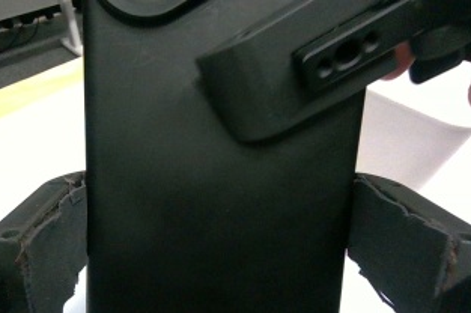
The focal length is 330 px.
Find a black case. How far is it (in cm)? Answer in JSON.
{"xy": [220, 211], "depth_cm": 8.6}
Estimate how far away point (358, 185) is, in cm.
8.9
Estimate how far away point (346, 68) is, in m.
0.062
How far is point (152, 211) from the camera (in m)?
0.087
